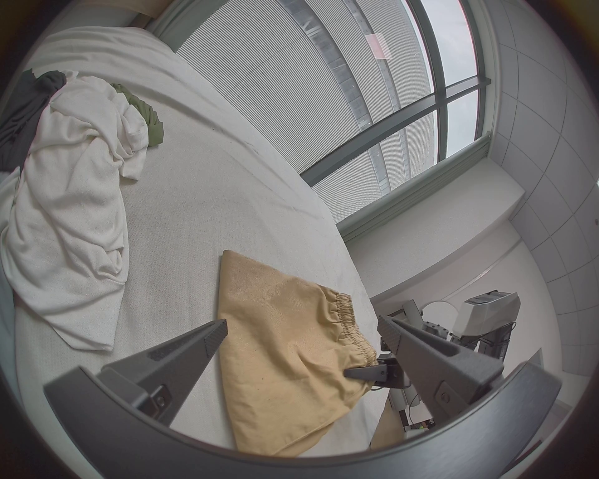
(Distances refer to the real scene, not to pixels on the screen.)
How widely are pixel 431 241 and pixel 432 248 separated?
0.281 feet

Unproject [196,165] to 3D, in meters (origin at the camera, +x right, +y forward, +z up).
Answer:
(-0.188, 0.250, 0.137)

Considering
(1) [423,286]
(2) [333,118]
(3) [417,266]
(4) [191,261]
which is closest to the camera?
(4) [191,261]

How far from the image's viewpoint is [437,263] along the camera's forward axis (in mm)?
1492

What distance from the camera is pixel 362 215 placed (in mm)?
1712

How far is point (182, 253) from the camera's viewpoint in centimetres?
16.5

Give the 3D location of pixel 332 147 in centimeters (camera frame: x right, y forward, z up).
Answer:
(28.3, 125.3, 79.0)

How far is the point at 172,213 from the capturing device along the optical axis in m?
0.174

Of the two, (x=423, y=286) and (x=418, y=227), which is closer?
(x=418, y=227)

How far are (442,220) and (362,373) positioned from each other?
2139mm

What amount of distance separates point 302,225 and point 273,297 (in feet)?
1.320

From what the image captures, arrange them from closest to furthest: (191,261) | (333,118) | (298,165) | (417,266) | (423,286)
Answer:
(191,261) < (333,118) < (298,165) < (417,266) < (423,286)

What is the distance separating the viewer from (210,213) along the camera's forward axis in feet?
0.770

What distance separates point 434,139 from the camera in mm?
1278

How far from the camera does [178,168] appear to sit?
0.210 meters

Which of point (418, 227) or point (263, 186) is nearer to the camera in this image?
point (263, 186)

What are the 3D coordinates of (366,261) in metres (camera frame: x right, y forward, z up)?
(0.826, 1.888, -0.266)

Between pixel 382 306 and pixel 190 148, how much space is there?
2.728m

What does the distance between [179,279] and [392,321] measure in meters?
0.196

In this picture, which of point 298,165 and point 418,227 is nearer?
point 298,165

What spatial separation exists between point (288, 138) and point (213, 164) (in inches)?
39.92

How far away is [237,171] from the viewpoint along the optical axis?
369 mm

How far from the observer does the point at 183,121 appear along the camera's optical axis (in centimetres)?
26.0
